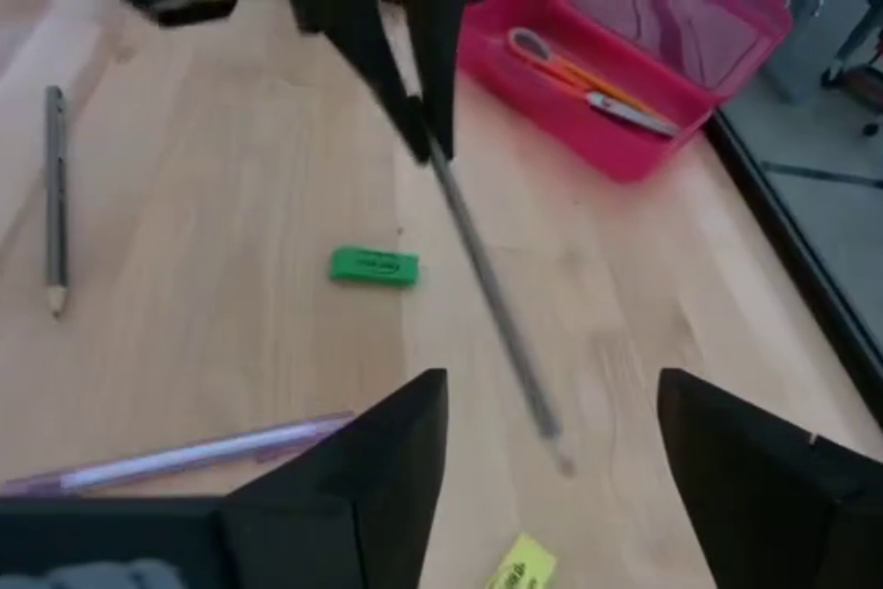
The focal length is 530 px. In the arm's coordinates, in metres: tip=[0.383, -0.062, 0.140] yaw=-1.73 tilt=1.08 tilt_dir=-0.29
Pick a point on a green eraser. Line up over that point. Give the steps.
Green eraser: at (373, 267)
Spot straight below the gripper: (437, 565)
Error right in the picture ≈ -0.050 m
Error up in the picture ≈ 0.149 m
Picture right, in the arm's axes = (cos(yaw), sin(yaw)) = (cos(-1.73), sin(-1.73)) = (-0.159, -0.987)
Picture up, in the arm's axes = (-sin(yaw), cos(yaw)) = (0.987, -0.159)
Move = error right * picture right + error up * picture up = -0.050 * (-0.159, -0.987) + 0.149 * (0.987, -0.159) = (0.155, 0.026) m
New position = tip + move = (0.383, -0.062) + (0.155, 0.026) = (0.538, -0.036) m
Distance to move = sqrt(0.155^2 + 0.026^2) = 0.157 m
Lined up already (within 0.02 m)? 0.157 >= 0.02, so no
